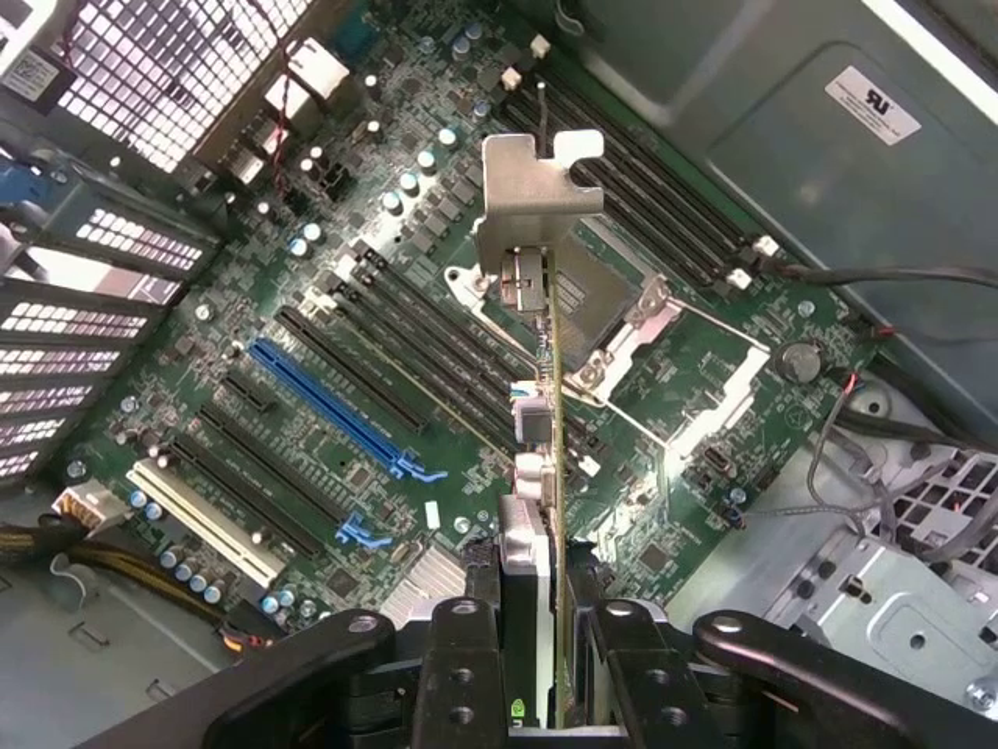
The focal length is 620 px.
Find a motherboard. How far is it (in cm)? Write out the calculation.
Location: (306, 440)
Opposite edges: (227, 207), (700, 562)
Size in the image = √((700 - 227)² + (562 - 207)²) = 591 px
Actual size ≈ 29.4 cm
Depth = focal length · actual size / size in the image = 620 · 29.4 / 591 = 30.8 cm
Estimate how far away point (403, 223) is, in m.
0.300
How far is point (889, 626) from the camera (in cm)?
23.3
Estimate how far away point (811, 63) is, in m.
0.202
